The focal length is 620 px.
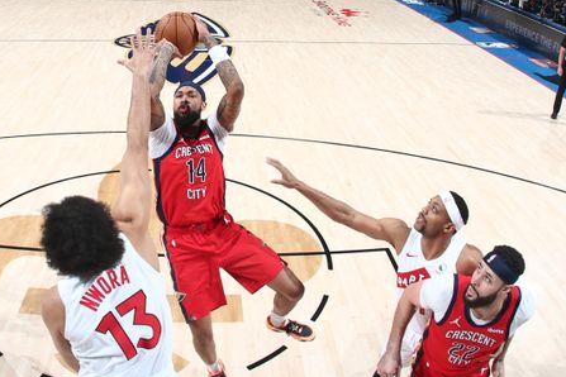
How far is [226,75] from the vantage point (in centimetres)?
383

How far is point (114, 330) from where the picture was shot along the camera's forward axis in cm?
237

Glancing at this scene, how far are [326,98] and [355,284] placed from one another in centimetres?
533

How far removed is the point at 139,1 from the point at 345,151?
11.2 m

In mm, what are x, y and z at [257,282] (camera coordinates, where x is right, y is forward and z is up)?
(-174, 4133, -619)

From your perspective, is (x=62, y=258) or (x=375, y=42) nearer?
(x=62, y=258)

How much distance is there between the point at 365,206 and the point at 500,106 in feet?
15.4

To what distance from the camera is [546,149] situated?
8967mm

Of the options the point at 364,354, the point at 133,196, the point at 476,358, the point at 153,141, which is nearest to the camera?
the point at 133,196

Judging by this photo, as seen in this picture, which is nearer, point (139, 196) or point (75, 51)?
point (139, 196)

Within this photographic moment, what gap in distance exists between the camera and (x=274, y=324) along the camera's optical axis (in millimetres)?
4665

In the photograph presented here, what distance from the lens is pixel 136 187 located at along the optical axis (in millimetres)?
2684

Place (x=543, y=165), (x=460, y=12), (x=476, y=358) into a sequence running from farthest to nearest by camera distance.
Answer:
(x=460, y=12) > (x=543, y=165) > (x=476, y=358)

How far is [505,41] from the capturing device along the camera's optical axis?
1508 centimetres

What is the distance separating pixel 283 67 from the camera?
1201 cm

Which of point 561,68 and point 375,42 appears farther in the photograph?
point 375,42

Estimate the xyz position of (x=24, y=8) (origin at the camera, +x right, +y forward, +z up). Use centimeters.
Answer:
(-703, 1616, 493)

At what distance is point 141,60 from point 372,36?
41.2 ft

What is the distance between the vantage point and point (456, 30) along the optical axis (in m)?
15.9

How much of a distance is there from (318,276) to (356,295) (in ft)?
1.29

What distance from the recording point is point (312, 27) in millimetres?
15413

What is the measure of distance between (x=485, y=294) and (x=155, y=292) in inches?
60.0

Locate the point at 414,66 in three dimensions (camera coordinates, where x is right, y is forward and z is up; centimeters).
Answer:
(253, 1255, 240)
